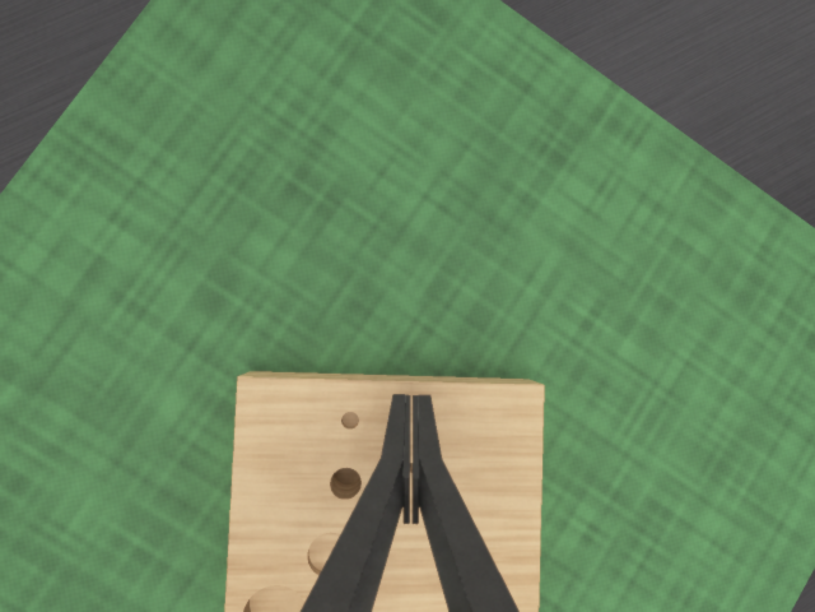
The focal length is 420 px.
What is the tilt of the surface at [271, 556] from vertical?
about 90 deg
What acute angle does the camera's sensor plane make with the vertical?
about 85 deg
